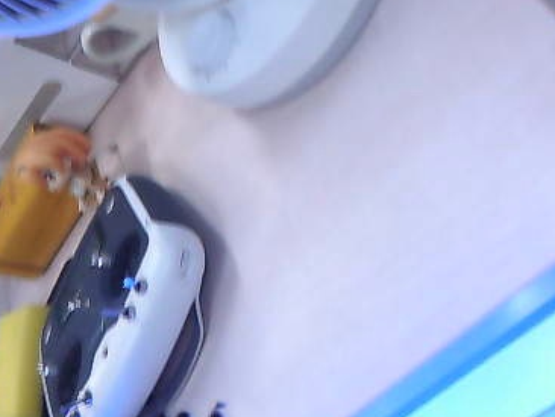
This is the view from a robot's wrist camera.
nearer the camera, the surface at column 260, row 147 or the surface at column 304, row 310: surface at column 304, row 310
sensor-to-surface at column 408, row 310 distance (millimetres): 355
the surface at column 479, row 73 vs the surface at column 126, row 375 farther: surface at column 126, row 375
more remote of the surface at column 213, row 26 and the surface at column 126, row 129: surface at column 126, row 129
